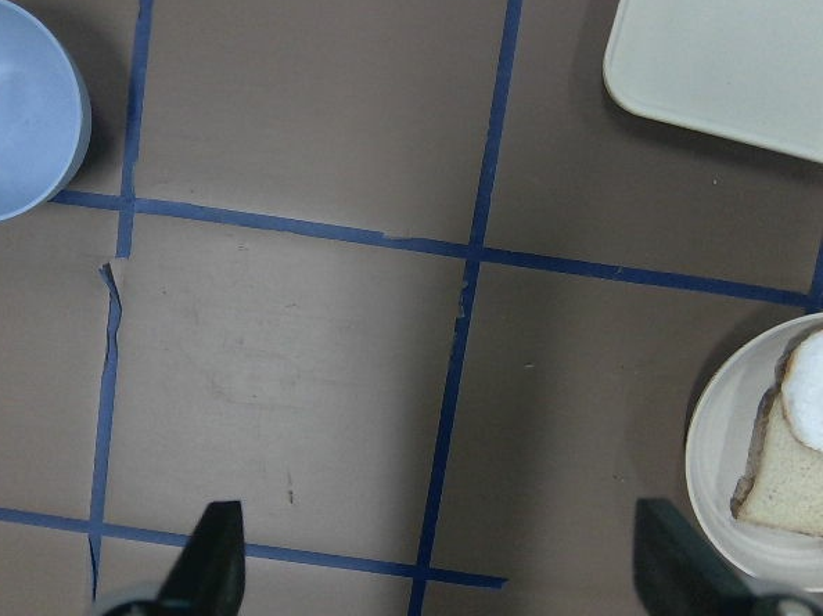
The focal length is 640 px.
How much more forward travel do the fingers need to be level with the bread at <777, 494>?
About 27.4 centimeters

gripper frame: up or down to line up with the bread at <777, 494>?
Down

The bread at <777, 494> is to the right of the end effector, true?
Yes

